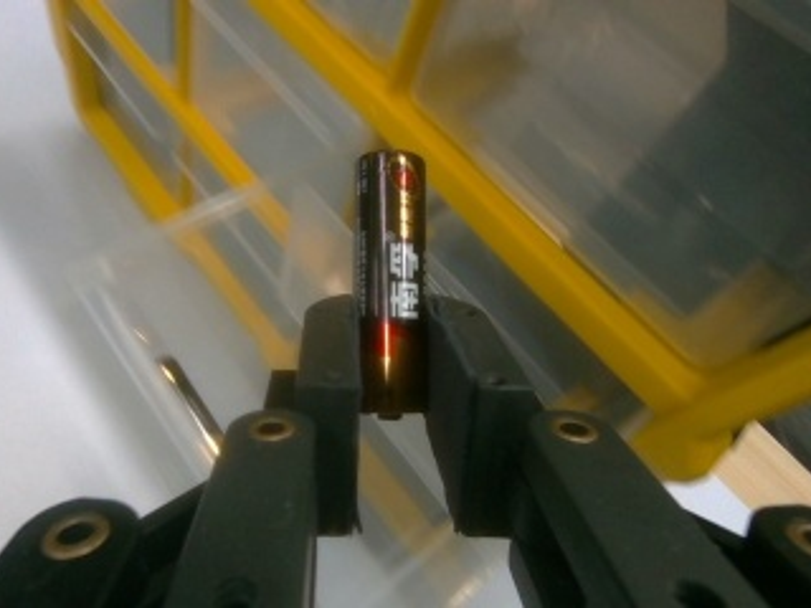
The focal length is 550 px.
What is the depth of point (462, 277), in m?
0.19
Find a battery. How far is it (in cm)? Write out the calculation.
Position in the image: (389, 183)
Edges: (356, 284), (424, 283)
Size in pixels = sqrt((424 - 356)^2 + (284 - 283)^2) = 68 px
Physical size ≈ 1.4 cm
Distance from the camera = focal length * physical size / size in pixels = 550 * 1.4 / 68 = 11.3 cm
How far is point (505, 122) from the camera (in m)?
0.15
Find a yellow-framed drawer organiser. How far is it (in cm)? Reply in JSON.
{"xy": [642, 133], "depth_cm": 12.6}
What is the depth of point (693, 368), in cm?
13.5
